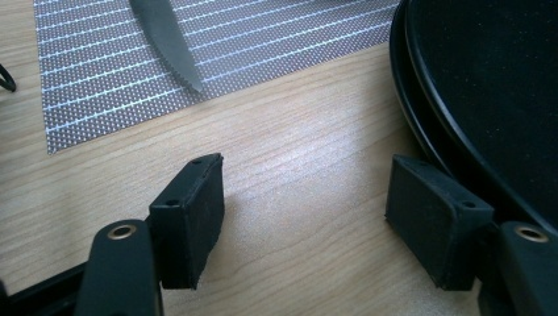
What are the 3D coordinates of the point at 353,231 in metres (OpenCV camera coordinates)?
(0.027, 0.026, 0.103)

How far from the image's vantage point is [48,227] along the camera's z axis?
0.333 ft

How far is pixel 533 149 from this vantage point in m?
0.10

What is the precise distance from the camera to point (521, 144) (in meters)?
0.10

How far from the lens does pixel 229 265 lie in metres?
0.10

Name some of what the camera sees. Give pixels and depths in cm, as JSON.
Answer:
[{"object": "knife", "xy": [163, 40], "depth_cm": 14.7}]

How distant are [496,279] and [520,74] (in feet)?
0.33

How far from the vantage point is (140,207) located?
0.11 meters

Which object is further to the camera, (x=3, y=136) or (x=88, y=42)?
(x=88, y=42)

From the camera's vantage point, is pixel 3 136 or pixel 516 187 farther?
pixel 3 136

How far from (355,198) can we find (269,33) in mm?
103

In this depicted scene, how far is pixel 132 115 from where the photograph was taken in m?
0.13

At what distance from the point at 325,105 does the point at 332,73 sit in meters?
0.02

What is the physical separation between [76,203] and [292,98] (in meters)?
0.10

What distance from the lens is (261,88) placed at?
137mm

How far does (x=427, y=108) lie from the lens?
95 mm

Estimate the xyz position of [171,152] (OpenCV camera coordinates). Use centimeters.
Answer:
(-4.5, -0.3, 11.8)

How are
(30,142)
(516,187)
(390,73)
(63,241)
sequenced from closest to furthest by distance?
(516,187)
(63,241)
(30,142)
(390,73)
